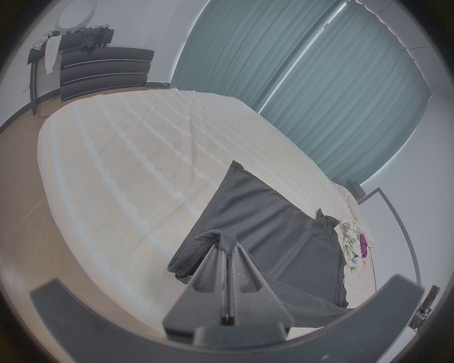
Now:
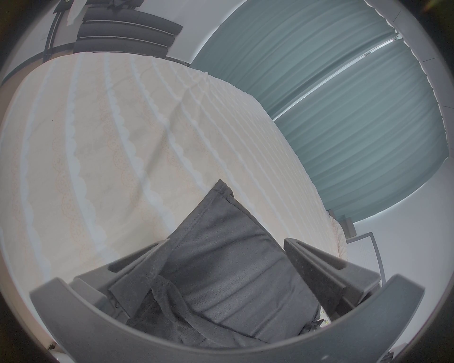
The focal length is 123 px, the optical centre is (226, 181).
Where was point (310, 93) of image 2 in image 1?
[284, 80]
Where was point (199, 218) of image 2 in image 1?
[229, 182]
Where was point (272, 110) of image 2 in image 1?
[256, 103]
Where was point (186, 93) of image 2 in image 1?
[189, 112]
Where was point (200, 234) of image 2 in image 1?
[232, 189]
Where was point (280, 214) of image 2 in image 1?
[281, 180]
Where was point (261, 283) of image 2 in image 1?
[279, 220]
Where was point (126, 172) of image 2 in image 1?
[182, 164]
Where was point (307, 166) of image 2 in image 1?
[301, 144]
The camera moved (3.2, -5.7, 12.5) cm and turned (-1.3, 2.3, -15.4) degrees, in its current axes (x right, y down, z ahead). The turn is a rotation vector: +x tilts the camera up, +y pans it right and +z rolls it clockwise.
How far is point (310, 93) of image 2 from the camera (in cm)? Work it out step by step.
In image 1: (284, 80)
Lens distortion: too large to triangulate
Estimated depth ≈ 96.1 cm
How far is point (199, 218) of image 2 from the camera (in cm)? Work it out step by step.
In image 1: (229, 182)
Lens distortion: small
With the camera's turn undone = (229, 182) rotated by (1.3, -2.3, 15.4) degrees = (224, 179)
Disparity in y = 179 - 218 = -39 px
Pixels from centre = 179 - 181 = -2 px
Depth = (focal length * move down - pixels from centre * move ahead) / disparity = (123 * (-5.7) - (-2) * 12.5) / (-39) = (-701.1 - (-25)) / (-39) = -676.1 / (-39) = 17.3 cm
